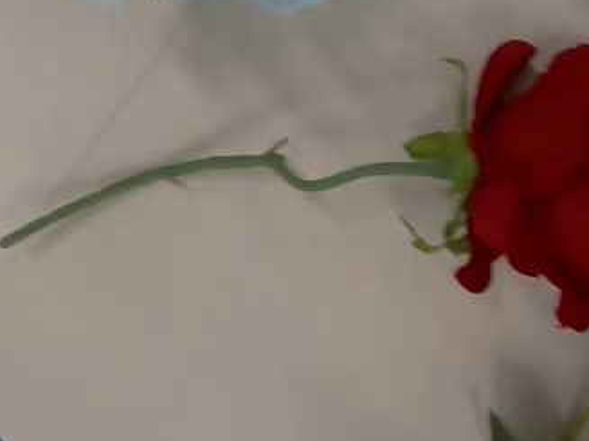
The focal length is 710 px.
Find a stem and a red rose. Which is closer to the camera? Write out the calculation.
Stem: pixel (271, 161), depth ≈ 28.4 cm
Red rose: pixel (584, 184), depth ≈ 19.5 cm
Comparison: 19.5 < 28.4
Answer: red rose
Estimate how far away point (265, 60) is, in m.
0.292
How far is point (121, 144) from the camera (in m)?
0.333
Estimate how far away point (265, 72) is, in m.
0.294
